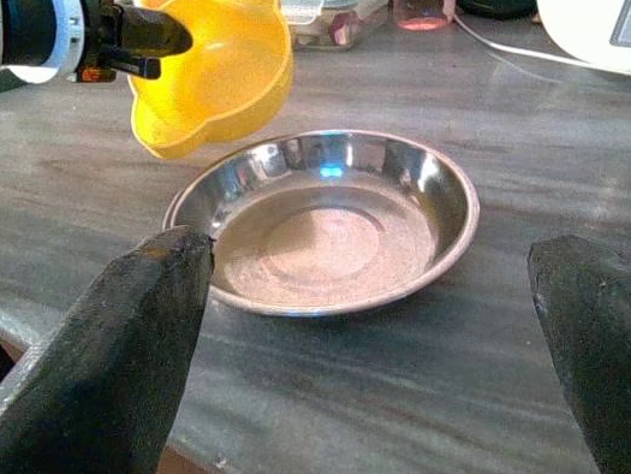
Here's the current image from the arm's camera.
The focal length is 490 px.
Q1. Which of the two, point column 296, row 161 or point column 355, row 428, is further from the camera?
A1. Point column 296, row 161.

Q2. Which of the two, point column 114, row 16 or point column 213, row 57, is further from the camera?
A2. Point column 213, row 57.

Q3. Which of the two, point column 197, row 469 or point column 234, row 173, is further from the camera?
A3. Point column 234, row 173.

